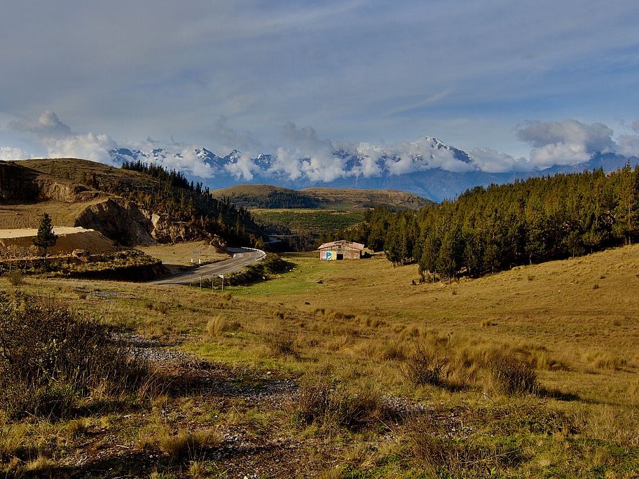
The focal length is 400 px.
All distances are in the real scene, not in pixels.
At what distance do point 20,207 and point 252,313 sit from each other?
66.9 m

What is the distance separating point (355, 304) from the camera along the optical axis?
42.4 metres

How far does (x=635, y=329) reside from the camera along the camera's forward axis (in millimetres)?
24387

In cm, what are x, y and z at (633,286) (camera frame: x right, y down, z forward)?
(2869, 428, 3605)

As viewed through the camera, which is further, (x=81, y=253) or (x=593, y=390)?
(x=81, y=253)

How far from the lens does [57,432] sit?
5.85 m

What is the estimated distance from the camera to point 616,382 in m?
12.7

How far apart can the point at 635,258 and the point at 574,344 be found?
109 feet

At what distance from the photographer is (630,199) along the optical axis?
59.5 m

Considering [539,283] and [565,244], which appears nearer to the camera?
[539,283]

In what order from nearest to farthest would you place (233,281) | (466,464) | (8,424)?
(466,464) < (8,424) < (233,281)

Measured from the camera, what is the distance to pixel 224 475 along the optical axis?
489 centimetres

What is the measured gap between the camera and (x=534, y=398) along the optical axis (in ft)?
27.4

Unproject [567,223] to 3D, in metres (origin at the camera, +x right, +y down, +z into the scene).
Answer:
(38.66, -2.41, 61.60)

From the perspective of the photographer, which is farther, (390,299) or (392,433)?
(390,299)

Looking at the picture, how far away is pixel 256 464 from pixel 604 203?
2972 inches

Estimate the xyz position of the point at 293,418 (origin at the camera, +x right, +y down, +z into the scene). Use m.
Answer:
(-0.42, 2.93, 6.54)

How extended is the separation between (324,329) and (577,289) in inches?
1206

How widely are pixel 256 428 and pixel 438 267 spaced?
55098mm

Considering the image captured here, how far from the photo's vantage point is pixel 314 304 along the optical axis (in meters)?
39.9

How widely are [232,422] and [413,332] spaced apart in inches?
666

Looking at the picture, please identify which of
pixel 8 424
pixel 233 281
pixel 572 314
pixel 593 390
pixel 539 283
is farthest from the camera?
pixel 233 281

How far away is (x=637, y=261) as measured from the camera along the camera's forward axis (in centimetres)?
4337
